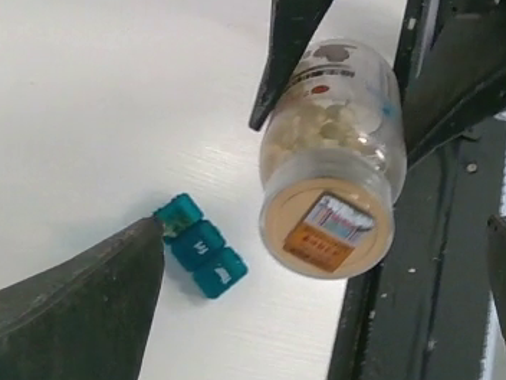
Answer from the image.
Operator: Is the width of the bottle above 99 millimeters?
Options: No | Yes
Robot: No
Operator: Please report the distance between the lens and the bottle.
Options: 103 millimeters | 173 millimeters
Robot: 173 millimeters
